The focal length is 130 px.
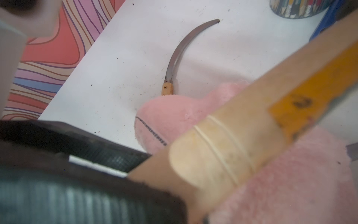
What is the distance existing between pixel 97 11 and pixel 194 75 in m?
0.429

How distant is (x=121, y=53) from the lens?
33.3cm

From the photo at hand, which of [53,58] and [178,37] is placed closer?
[178,37]

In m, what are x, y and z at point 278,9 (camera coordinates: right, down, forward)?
(0.183, -0.165, 0.216)

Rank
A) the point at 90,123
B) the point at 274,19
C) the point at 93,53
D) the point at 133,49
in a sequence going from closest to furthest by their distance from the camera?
the point at 274,19, the point at 90,123, the point at 133,49, the point at 93,53

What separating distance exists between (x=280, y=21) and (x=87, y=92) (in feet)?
1.436

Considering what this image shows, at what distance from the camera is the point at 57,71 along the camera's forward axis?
413 millimetres

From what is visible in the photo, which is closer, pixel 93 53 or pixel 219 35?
pixel 219 35

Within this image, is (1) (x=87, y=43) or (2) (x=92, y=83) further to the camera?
(1) (x=87, y=43)

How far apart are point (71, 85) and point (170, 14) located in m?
0.332

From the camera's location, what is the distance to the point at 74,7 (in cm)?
37.7

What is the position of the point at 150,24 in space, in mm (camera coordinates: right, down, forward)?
(-58, -215, 331)

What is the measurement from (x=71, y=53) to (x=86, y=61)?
10.3 cm

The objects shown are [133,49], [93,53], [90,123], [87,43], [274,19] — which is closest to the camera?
[274,19]

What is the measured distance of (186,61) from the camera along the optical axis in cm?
25.7

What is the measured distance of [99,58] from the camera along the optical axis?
1.176 feet

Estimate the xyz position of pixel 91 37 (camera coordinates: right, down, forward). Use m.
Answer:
(-0.288, -0.246, 0.442)

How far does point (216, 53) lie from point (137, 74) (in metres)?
0.175

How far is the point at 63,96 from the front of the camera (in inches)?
14.09

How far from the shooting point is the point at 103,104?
296mm

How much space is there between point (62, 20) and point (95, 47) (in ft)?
0.379

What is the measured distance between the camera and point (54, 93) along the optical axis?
43.1 cm

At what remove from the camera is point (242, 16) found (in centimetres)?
24.6
